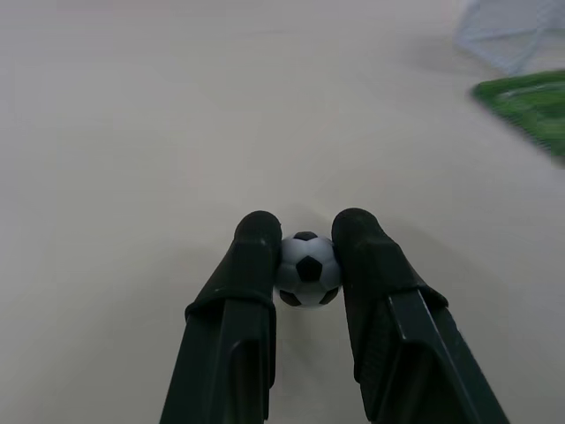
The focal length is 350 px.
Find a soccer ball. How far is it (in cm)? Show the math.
Pixel: (309, 282)
Opposite edges: (306, 305), (310, 232)
Size in pixels = √((310 - 306)² + (305 - 232)²) = 73 px
Physical size ≈ 1.9 cm
Depth = focal length × physical size / size in pixels = 350 × 1.9 / 73 = 9.1 cm
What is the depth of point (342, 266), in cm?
8.6
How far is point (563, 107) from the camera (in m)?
0.19
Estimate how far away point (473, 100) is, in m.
0.19
